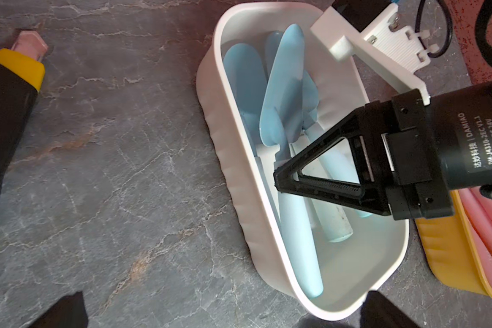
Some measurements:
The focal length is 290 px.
### Choose right or left: which side of the gripper is the yellow box near (453, 259) on in the image?
1) right 2) left
1

### Is 4 in forward too short, in the sense that the gripper's fingertips would stop short of the yellow box near (453, 259)?
1) Yes 2) No
1

